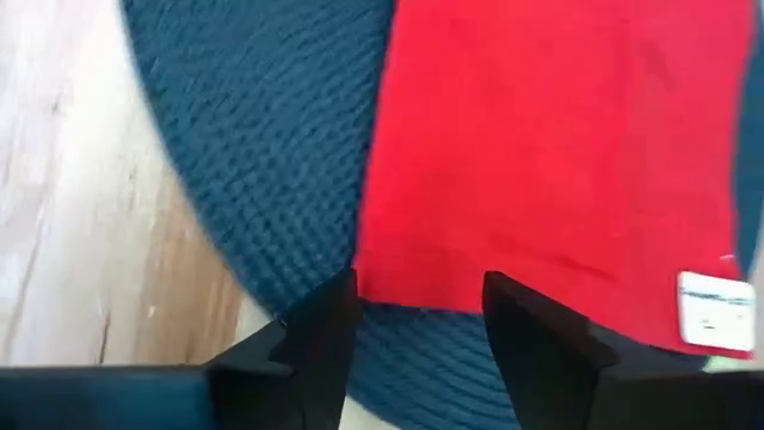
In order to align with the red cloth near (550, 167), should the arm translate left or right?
Right, that's it.
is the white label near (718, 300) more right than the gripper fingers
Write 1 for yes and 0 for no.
1
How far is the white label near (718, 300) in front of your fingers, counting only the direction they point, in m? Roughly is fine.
0.08 m more.
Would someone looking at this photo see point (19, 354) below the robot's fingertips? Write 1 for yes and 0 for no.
1.
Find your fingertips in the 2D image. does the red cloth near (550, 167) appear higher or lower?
In the 2D image, the red cloth near (550, 167) appears higher than the fingertips.
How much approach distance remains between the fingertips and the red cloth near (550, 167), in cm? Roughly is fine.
6 cm forward.
